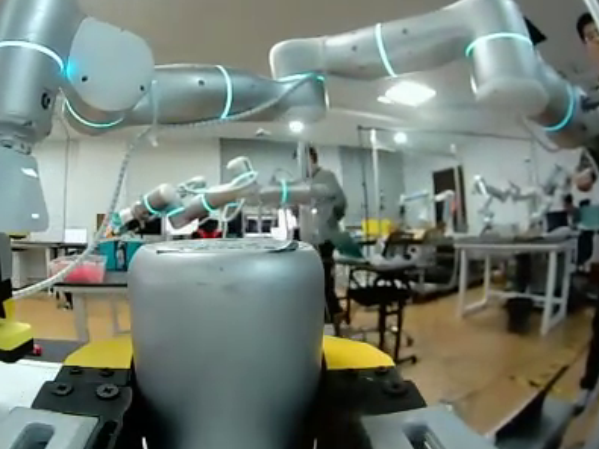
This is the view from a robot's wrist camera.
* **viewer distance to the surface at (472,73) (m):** 0.415
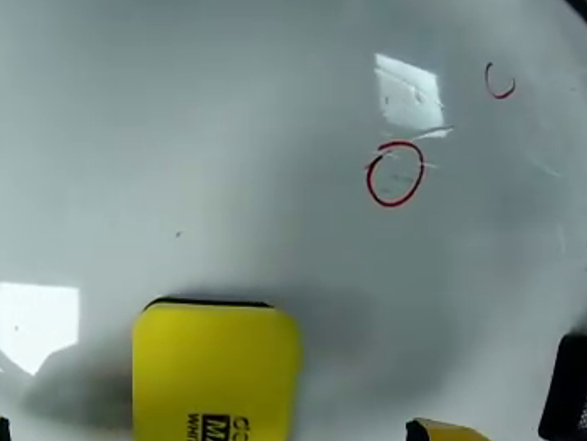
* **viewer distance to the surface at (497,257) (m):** 0.165
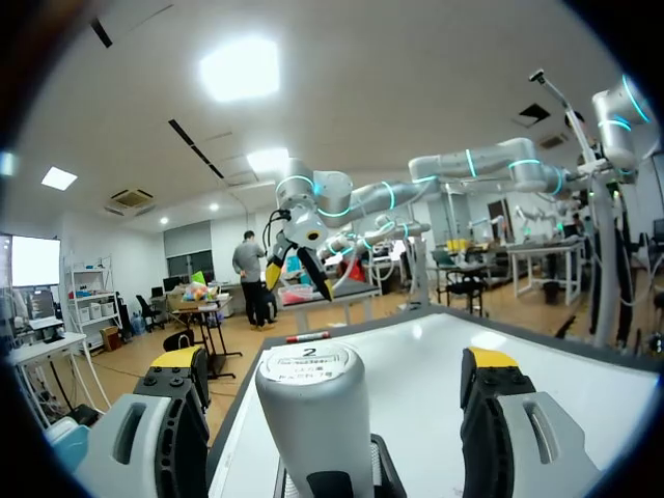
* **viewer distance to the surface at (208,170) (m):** 2.709
